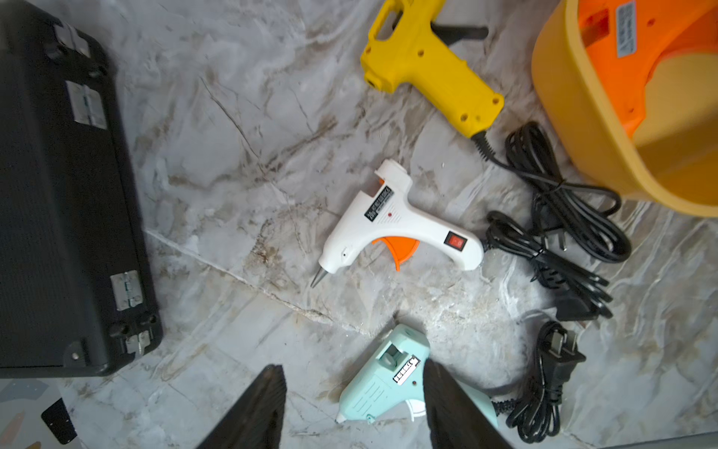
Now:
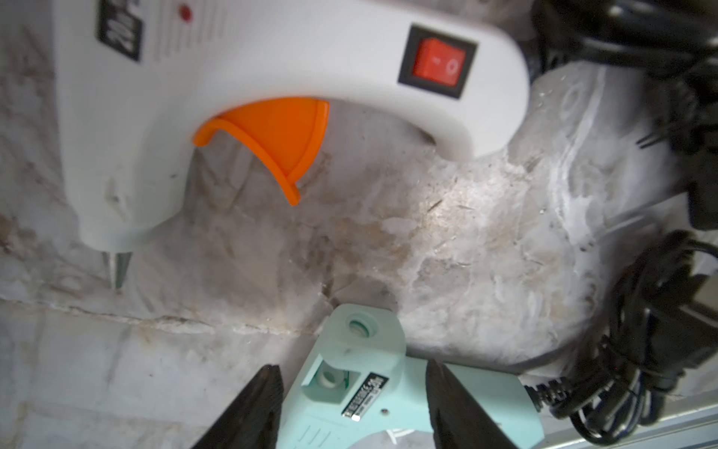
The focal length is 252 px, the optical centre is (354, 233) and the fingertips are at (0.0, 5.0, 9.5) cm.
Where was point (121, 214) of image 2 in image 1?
[341, 260]
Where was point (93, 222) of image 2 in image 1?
[329, 260]
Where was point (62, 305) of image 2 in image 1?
[268, 292]
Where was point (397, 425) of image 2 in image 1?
[418, 396]
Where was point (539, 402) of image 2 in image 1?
[498, 411]
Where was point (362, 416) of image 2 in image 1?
[402, 383]
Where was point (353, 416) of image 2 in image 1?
[398, 382]
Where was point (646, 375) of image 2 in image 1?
[546, 392]
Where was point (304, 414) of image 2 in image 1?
[374, 374]
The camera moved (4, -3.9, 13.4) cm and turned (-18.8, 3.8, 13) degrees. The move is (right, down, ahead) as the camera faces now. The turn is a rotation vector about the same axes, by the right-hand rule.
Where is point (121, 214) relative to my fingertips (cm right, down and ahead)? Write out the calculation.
In image 1: (341, 260)
Lens distortion: small
Without the rotation = (341, 260) rotated by (18.8, -3.8, -13) degrees = (321, 181)
Shift in x = 321 - 121 = 200 px
Pixels from centre = 321 - 354 = -33 px
Depth = (focal length * move right - pixels from centre * move ahead) / shift = (252 * 4 - (-33) * 13.4) / 200 = (1008 - (-442.2)) / 200 = 1450.2 / 200 = 7.3 cm
Right of the camera = (x - centre x) * depth / focal length = (121 - 354) * 7.3 / 252 = -6.7 cm
Down from the camera = (y - centre y) * depth / focal length = (214 - 233) * 7.3 / 252 = -0.6 cm
Offset = (right, down, depth) - fingertips = (-6.7, -0.6, 7.3) - (0.0, 5.0, 9.5) = (-6.7, -5.6, -2.2) cm
If I closed now, would that point be between the fingertips? no
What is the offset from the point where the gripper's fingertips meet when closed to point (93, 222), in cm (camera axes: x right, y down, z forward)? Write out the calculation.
In image 1: (329, 260)
Lens distortion: small
Without the rotation = (329, 260) rotated by (18.8, -3.8, -13) degrees = (309, 184)
Shift in x = 309 - 93 = 216 px
Pixels from centre = 309 - 354 = -45 px
Depth = (focal length * move right - pixels from centre * move ahead) / shift = (252 * 4 - (-45) * 13.4) / 216 = (1008 - (-603)) / 216 = 1611 / 216 = 7.5 cm
Right of the camera = (x - centre x) * depth / focal length = (93 - 354) * 7.5 / 252 = -7.8 cm
Down from the camera = (y - centre y) * depth / focal length = (222 - 233) * 7.5 / 252 = -0.3 cm
Offset = (right, down, depth) - fingertips = (-7.8, -0.3, 7.5) - (0.0, 5.0, 9.5) = (-7.8, -5.3, -2.0) cm
If I closed now, would that point be between the fingertips? no
